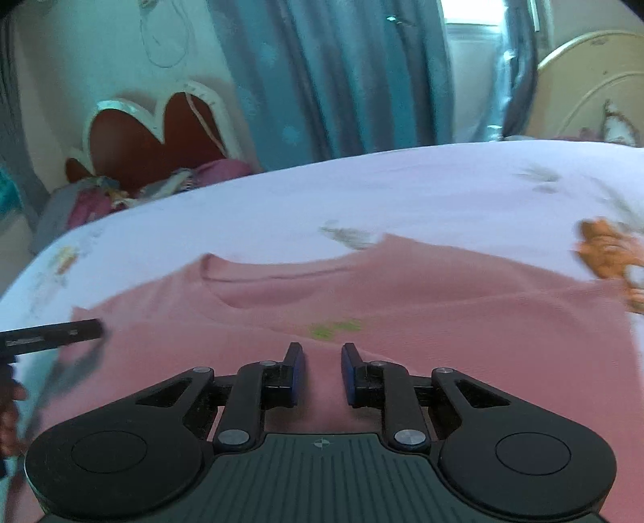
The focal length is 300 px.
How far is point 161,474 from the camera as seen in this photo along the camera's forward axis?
1.59 inches

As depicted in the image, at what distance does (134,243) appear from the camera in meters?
0.382

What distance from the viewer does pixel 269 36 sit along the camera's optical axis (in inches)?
32.74

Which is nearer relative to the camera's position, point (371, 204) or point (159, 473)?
point (159, 473)

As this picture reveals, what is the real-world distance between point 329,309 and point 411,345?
0.063 metres

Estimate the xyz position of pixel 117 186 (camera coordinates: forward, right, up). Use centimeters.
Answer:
(131.6, -112.6, 50.0)

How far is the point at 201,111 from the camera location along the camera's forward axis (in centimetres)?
110.8

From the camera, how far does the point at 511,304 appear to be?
169 mm

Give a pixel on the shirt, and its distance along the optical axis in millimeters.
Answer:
(403,298), 196 millimeters

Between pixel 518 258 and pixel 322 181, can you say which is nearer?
pixel 518 258

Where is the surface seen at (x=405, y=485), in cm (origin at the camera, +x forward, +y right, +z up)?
(4.3, 1.5, -3.8)

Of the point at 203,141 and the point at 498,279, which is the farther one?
the point at 203,141

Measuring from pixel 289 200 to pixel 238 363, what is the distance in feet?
0.741

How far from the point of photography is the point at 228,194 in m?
0.405

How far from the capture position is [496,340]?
0.155m

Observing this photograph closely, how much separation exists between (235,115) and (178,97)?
0.995ft

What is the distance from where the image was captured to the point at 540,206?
0.230 meters

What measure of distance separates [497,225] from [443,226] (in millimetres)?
51
